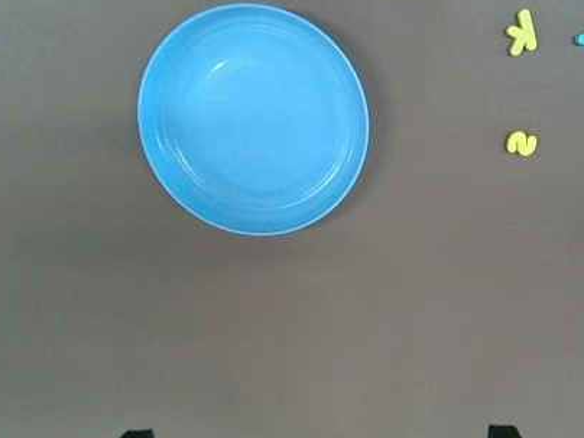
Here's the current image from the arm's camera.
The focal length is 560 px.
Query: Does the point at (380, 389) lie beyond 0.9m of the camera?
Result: No
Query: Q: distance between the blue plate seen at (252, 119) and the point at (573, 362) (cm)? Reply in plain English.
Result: Measured in 3D, the distance from the blue plate seen at (252, 119) to the point at (573, 362) is 40.4cm.
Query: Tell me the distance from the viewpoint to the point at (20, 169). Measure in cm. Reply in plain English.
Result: The camera is separated from the point at (20, 169) by 55.5cm.
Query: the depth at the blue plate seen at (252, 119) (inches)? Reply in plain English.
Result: The camera is separated from the blue plate seen at (252, 119) by 19.8in.
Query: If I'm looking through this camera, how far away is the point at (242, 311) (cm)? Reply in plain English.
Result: The estimated depth of the point at (242, 311) from the camera is 57.6cm.
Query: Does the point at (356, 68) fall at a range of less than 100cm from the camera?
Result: Yes
